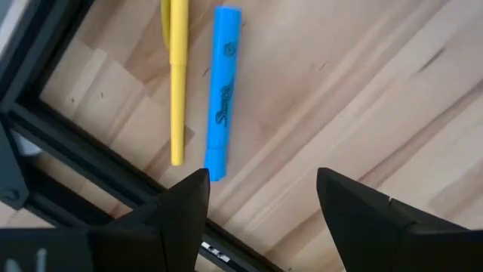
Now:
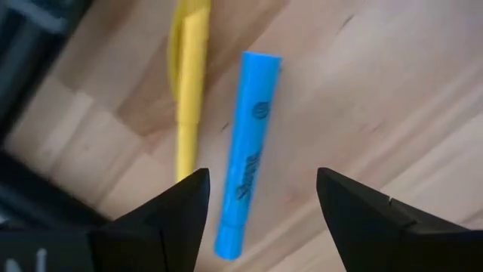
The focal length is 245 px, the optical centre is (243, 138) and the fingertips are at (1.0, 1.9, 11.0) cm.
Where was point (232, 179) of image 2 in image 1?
[212, 107]
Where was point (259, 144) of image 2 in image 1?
[231, 76]
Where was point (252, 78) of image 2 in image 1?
[221, 26]
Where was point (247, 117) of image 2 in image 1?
[221, 56]
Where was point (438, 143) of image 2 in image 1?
[372, 77]
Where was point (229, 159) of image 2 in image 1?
[210, 94]
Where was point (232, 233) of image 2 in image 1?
[216, 154]
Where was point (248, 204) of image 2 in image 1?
[227, 128]
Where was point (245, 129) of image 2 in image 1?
[220, 66]
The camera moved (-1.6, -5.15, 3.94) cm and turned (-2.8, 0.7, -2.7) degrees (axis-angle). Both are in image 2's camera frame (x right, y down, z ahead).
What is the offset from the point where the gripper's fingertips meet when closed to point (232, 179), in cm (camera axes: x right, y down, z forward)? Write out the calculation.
Match in image 1: (212, 107)
Lens distortion: small
Without the rotation = (212, 107) rotated by (2.8, -0.7, 2.7) degrees = (211, 93)
Disparity in y = 93 - 179 = -86 px
Pixels from centre = 93 - 138 = -45 px
Depth = (focal length · move down - pixels from centre · move ahead) / disparity = (245 · (-5.15) - (-45) · 3.94) / (-86) = (-1261.75 - (-177.3)) / (-86) = -1084.45 / (-86) = 12.6 cm
Right of the camera = (x - centre x) · depth / focal length = (232 - 243) · 12.6 / 245 = -0.6 cm
Down from the camera = (y - centre y) · depth / focal length = (179 - 138) · 12.6 / 245 = 2.1 cm
From the fingertips = (right, down, depth) - fingertips = (-0.6, 2.1, 12.6) - (1.0, 1.9, 11.0) = (-1.6, 0.2, 1.6) cm
If I closed now, would that point be between the fingertips? maybe
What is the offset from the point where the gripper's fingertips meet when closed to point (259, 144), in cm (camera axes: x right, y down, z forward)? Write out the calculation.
Match in image 1: (231, 76)
Lens distortion: small
Without the rotation = (231, 76) rotated by (2.8, -0.7, 2.7) degrees = (231, 62)
Disparity in y = 62 - 144 = -82 px
Pixels from centre = 62 - 138 = -76 px
Depth = (focal length · move down - pixels from centre · move ahead) / disparity = (245 · (-5.15) - (-76) · 3.94) / (-82) = (-1261.75 - (-299.44)) / (-82) = -962.31 / (-82) = 11.7 cm
Right of the camera = (x - centre x) · depth / focal length = (259 - 243) · 11.7 / 245 = 0.8 cm
Down from the camera = (y - centre y) · depth / focal length = (144 - 138) · 11.7 / 245 = 0.3 cm
From the fingertips = (right, down, depth) - fingertips = (0.8, 0.3, 11.7) - (1.0, 1.9, 11.0) = (-0.2, -1.6, 0.7) cm
If I closed now, would that point be between the fingertips? maybe
